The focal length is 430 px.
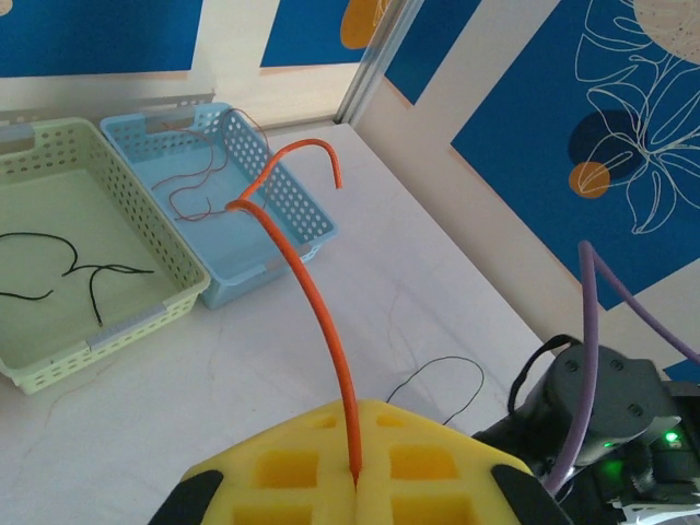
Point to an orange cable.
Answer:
(319,317)

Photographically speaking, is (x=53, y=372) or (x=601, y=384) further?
(x=53, y=372)

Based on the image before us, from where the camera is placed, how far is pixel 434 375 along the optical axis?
0.661m

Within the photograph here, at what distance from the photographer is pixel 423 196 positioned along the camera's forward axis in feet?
3.037

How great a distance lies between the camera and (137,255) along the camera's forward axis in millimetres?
560

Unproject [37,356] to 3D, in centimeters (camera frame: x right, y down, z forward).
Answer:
(-32.9, 9.9, 44.7)

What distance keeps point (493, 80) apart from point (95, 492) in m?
0.807

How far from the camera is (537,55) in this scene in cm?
68.8

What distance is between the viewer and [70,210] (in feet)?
1.824

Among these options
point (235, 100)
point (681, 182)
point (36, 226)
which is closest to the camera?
point (36, 226)

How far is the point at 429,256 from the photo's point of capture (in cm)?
82.0

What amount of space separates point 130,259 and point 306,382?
0.278 metres

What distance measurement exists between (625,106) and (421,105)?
1.176ft

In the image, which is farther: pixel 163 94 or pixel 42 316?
pixel 163 94

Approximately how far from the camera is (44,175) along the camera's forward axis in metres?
0.563

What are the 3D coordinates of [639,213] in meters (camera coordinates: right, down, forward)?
(0.448, -0.075, 0.661)

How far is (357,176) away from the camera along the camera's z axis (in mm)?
868

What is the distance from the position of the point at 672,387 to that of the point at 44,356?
0.578 metres
